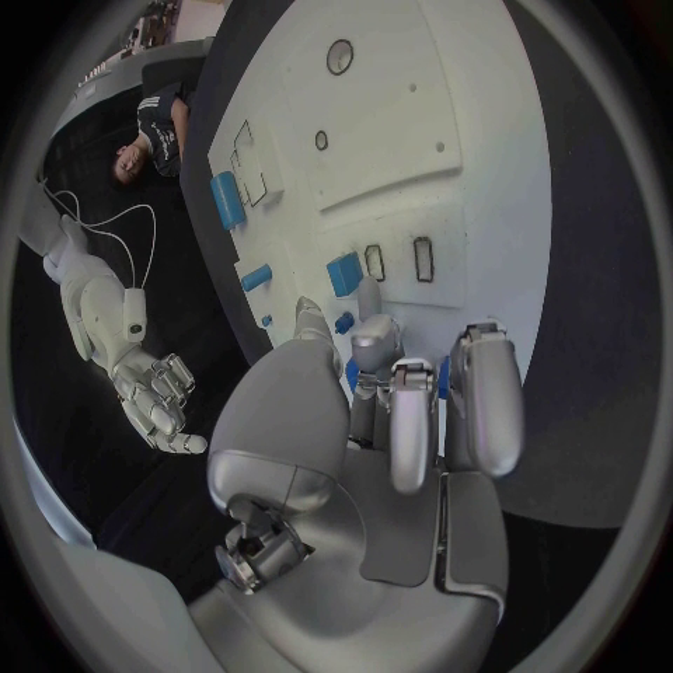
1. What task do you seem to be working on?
Fitting pegs into holes
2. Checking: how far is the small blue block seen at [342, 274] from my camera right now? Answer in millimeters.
137 mm
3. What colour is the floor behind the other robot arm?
Black
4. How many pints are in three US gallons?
24 pints
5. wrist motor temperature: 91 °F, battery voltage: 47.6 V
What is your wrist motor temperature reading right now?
My wrist motor temperature reads 91 °F.
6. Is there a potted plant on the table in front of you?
No
